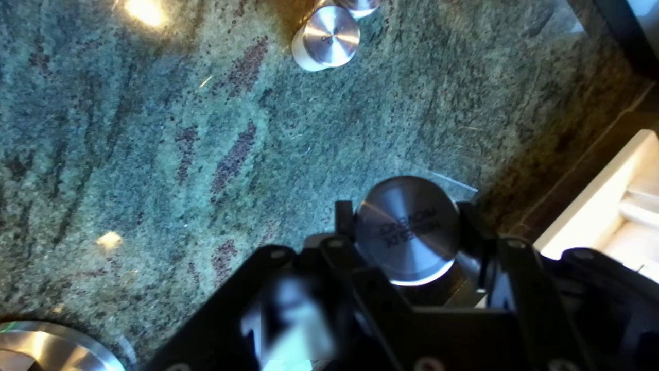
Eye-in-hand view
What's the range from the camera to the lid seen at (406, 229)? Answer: 14.7 cm
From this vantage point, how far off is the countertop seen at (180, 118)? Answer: 36.9 cm
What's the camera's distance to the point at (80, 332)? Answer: 39.4 cm
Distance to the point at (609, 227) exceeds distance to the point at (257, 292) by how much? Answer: 37.7 cm
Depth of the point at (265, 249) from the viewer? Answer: 11.9 cm
